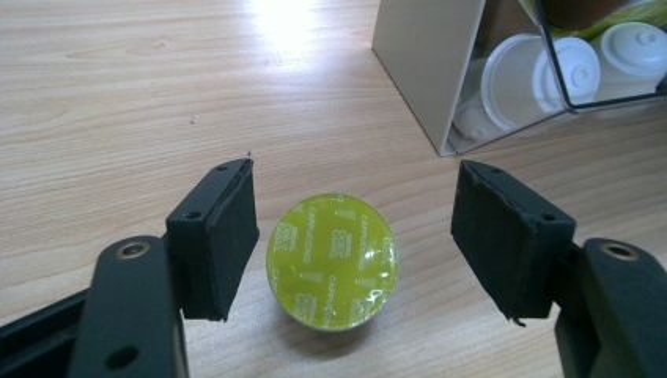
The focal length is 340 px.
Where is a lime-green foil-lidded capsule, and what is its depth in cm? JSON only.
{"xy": [332, 262], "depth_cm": 13.4}
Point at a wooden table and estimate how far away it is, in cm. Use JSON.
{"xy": [118, 95], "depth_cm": 22.6}
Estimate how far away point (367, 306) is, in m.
0.14
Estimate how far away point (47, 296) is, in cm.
15.0
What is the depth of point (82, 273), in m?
0.16
